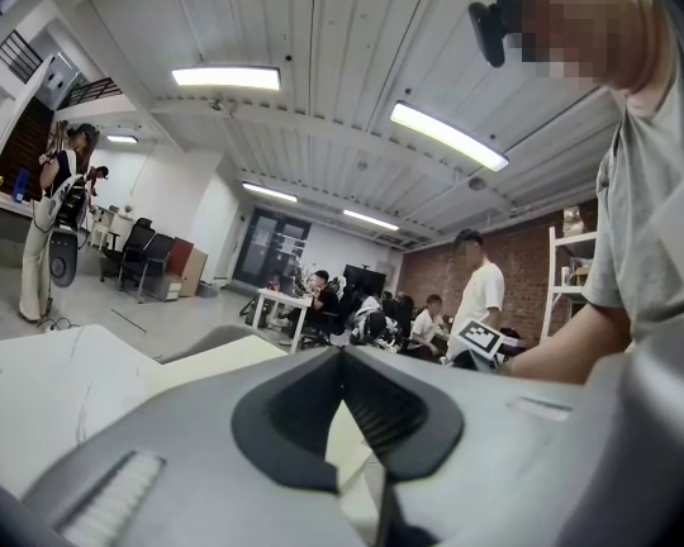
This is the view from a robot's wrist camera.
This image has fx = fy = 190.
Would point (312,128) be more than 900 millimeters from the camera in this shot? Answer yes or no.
Yes
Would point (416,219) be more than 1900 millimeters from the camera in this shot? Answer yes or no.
Yes
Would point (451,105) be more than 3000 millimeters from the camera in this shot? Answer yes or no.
No
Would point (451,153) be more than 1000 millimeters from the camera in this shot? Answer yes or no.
Yes
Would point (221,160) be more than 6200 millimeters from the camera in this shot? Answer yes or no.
No
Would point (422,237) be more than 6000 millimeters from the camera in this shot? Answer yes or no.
No
